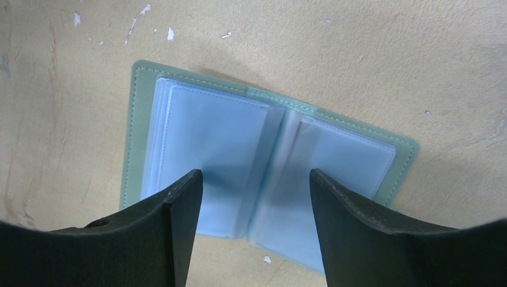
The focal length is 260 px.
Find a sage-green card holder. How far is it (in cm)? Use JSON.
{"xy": [211, 125], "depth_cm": 14.2}
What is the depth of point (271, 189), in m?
0.160
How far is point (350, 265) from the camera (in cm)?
8.5
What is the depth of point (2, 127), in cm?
21.9
